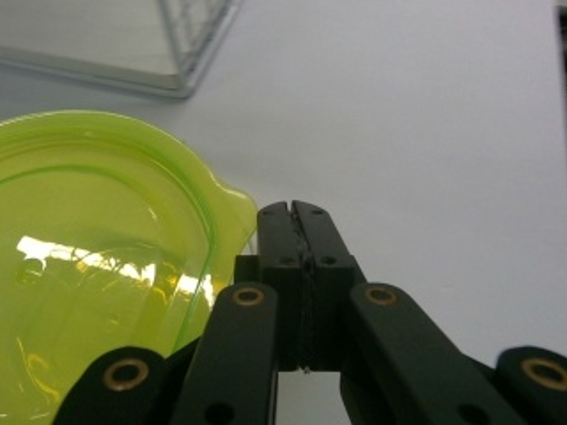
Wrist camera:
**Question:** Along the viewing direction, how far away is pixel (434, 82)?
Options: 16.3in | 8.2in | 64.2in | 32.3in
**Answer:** 8.2in

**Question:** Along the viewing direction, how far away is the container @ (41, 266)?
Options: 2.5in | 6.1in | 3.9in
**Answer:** 6.1in

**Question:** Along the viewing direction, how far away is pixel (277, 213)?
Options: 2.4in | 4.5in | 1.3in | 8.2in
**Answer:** 4.5in

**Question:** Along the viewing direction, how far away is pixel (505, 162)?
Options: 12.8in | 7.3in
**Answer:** 7.3in

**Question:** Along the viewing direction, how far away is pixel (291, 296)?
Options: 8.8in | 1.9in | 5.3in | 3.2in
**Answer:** 3.2in

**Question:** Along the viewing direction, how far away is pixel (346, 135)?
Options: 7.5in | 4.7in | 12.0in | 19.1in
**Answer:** 7.5in

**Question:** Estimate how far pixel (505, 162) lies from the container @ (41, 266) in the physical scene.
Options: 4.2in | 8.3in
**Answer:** 8.3in

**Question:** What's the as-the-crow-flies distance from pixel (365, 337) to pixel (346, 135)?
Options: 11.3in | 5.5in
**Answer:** 5.5in

